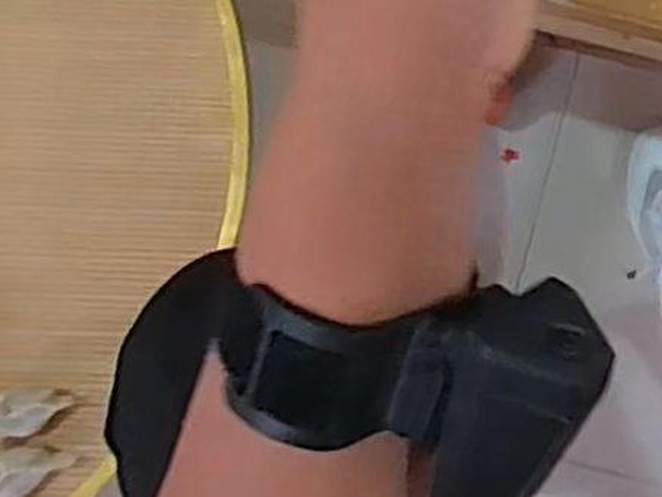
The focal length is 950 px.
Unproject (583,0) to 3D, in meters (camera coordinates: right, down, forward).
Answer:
(0.095, -0.094, 0.344)

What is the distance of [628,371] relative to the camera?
2.574 ft

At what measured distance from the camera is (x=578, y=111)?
0.82m

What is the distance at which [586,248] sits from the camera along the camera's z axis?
0.81m

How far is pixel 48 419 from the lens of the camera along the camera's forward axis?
22.33 inches

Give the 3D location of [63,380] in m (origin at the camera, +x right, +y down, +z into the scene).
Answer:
(-0.137, 0.068, 0.586)

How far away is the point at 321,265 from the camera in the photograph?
0.23m

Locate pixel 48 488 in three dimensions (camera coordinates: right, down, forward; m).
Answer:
(-0.139, 0.122, 0.573)

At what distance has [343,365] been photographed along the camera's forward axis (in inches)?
9.16

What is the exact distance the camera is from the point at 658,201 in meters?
0.75

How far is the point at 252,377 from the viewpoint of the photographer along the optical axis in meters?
0.24

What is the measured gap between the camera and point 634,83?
79.4 cm
